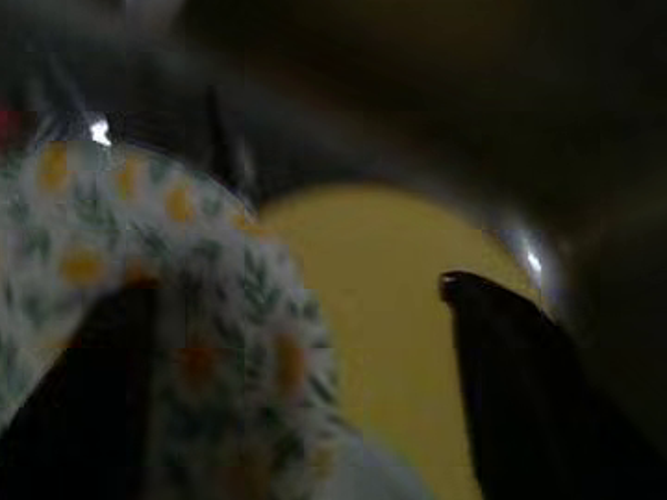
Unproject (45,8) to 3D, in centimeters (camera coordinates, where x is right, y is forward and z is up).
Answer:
(-13.9, 34.0, 11.7)

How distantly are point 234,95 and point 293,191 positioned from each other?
6.1 cm

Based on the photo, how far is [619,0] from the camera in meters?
0.36

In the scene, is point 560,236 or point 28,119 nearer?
point 28,119

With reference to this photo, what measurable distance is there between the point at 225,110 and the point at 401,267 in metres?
0.13

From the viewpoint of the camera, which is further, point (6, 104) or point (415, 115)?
point (415, 115)

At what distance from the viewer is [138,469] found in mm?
85

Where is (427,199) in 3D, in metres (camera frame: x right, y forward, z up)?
(0.055, 0.459, 0.031)

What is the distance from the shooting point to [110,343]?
3.56 inches

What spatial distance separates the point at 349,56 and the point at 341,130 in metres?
0.05

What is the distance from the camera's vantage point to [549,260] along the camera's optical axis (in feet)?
1.58

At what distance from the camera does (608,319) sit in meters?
0.46

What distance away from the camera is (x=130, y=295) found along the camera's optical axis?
102 mm

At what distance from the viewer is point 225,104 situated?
39.3 centimetres

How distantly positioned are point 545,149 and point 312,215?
0.469 feet

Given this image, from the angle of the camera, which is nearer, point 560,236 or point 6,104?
point 6,104

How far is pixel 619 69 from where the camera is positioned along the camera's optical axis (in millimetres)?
388
